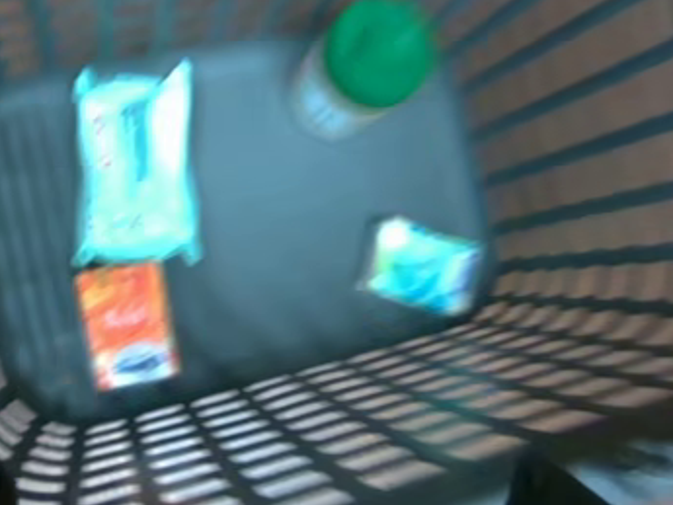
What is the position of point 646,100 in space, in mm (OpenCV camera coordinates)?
(158, -78, 356)

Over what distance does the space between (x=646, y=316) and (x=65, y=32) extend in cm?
35.6

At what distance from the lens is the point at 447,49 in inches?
18.79

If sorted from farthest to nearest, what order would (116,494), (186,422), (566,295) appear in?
1. (566,295)
2. (186,422)
3. (116,494)

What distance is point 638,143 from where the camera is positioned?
0.37m

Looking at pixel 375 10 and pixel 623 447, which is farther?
pixel 375 10

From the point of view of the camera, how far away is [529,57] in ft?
1.38

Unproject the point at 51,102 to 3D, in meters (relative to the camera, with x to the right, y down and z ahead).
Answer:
(-0.190, -0.101, 0.402)

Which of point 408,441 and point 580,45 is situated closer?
point 408,441

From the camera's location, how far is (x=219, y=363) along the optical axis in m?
0.43

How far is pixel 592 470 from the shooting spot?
0.741 ft

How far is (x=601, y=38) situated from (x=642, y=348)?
0.17m

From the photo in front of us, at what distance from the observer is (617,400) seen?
0.918ft

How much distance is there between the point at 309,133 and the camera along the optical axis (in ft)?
1.52

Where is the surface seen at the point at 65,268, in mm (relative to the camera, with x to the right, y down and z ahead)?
(-179, 10, 396)

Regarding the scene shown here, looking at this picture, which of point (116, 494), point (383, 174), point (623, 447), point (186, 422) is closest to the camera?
point (623, 447)

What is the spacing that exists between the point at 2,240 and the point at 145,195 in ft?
0.32

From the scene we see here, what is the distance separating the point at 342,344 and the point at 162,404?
13.3 centimetres

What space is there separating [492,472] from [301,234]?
25.3cm

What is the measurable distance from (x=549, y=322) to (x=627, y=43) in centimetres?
16.8

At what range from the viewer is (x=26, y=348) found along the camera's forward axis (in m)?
0.38

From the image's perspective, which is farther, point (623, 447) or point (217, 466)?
point (217, 466)

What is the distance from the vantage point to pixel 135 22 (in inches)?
13.88
